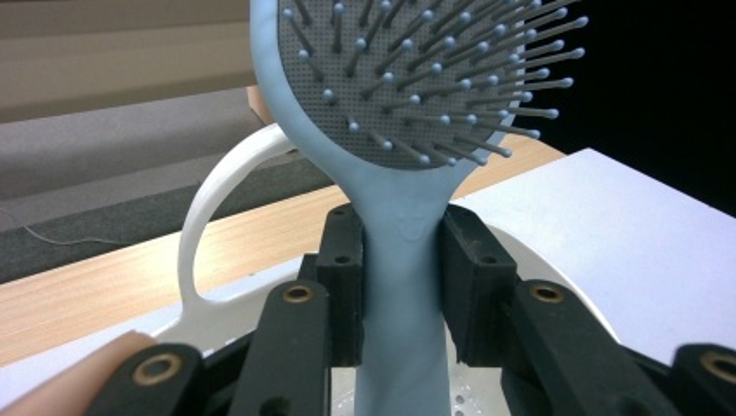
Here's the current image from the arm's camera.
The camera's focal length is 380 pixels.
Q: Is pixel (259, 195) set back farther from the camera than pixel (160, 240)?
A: yes
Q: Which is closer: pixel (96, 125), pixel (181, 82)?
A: pixel (181, 82)
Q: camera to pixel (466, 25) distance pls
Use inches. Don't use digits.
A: three inches
